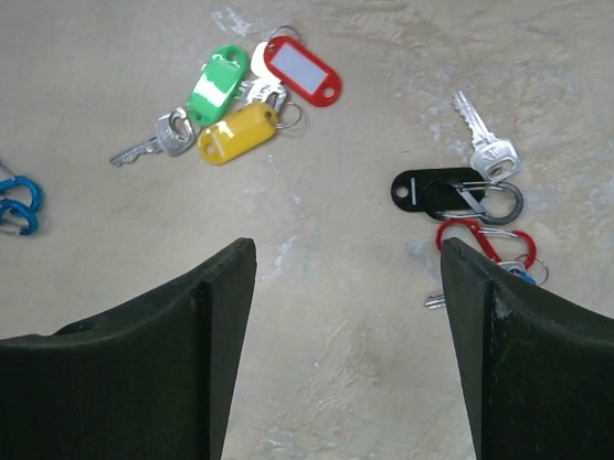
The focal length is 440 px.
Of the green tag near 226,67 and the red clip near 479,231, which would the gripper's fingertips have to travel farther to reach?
green tag
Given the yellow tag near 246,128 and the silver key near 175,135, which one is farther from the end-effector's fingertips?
silver key
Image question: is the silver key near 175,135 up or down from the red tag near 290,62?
down
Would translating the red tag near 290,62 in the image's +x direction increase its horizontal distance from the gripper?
no
